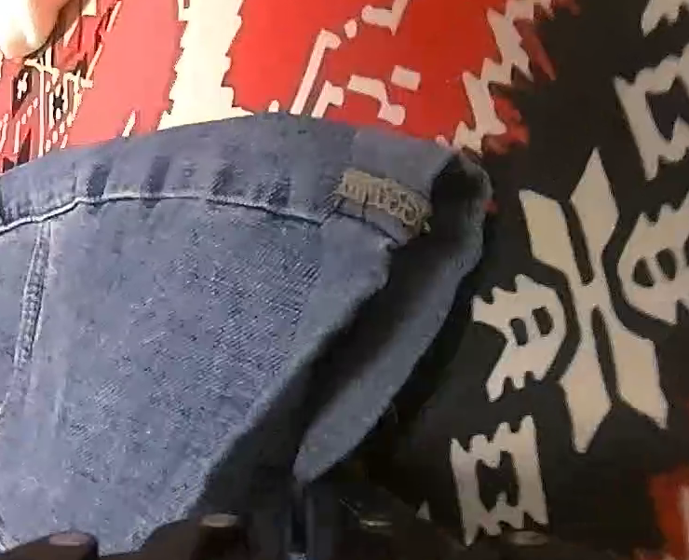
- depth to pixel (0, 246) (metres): 0.302
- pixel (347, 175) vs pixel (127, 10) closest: pixel (347, 175)
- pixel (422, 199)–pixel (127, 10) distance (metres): 0.200
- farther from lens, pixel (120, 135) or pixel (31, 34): pixel (31, 34)
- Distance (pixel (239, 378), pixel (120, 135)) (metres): 0.136
